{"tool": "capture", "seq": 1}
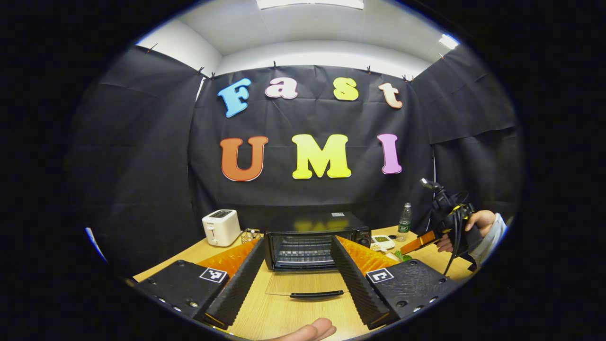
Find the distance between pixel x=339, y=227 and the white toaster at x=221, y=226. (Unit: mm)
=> about 460 millimeters
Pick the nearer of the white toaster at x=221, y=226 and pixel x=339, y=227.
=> pixel x=339, y=227
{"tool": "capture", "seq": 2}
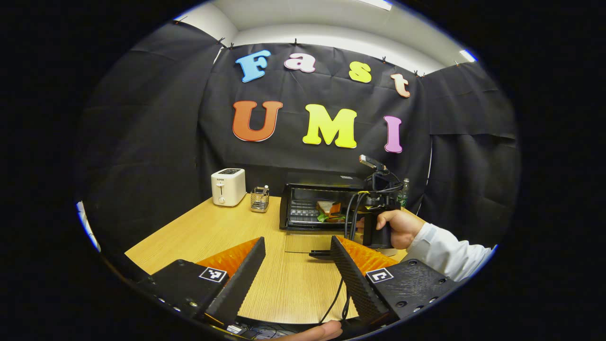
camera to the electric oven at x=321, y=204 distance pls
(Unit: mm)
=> about 529 millimeters
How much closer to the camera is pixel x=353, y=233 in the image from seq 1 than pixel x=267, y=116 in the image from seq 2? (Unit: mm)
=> 431 millimeters
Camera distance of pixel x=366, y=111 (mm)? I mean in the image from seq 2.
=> about 857 millimeters
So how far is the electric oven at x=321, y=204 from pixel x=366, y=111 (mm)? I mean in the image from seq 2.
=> about 766 millimeters
